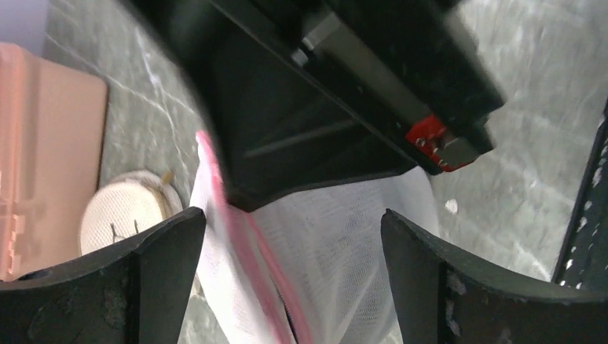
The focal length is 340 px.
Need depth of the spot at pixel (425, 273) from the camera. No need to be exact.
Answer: 9 cm
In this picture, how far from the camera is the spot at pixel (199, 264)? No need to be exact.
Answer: 15 cm
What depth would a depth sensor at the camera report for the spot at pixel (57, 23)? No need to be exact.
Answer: 52 cm
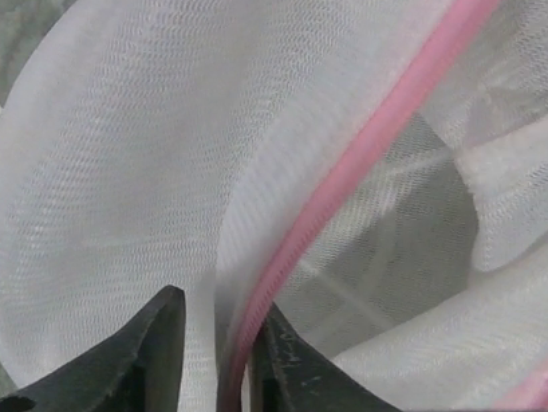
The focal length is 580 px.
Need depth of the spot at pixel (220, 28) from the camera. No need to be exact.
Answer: 14 cm
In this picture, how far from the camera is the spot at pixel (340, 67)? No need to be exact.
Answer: 15 cm
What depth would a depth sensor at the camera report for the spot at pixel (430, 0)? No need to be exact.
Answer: 14 cm
